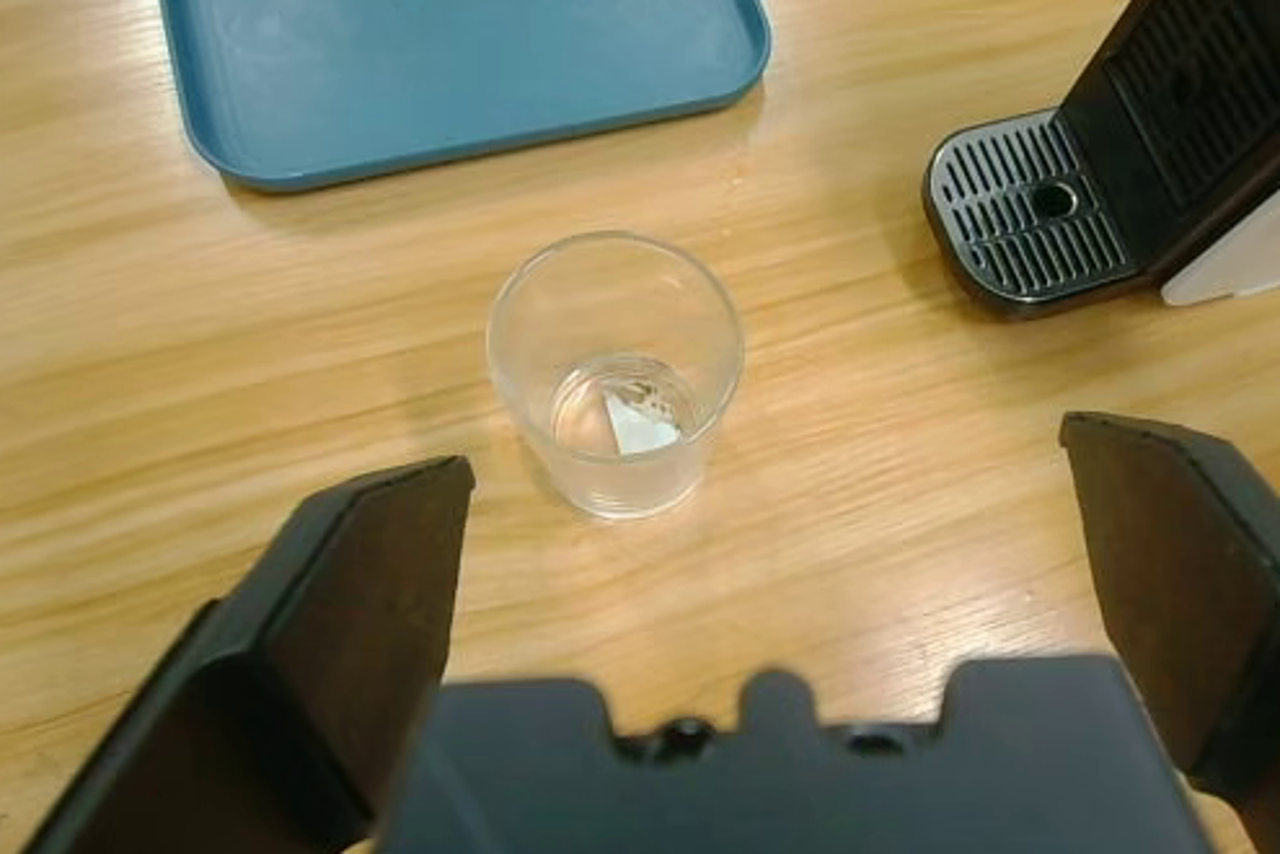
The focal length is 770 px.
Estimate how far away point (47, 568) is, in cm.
25.8
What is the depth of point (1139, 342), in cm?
34.2
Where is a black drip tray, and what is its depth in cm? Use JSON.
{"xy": [1022, 221], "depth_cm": 31.7}
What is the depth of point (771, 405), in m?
0.310
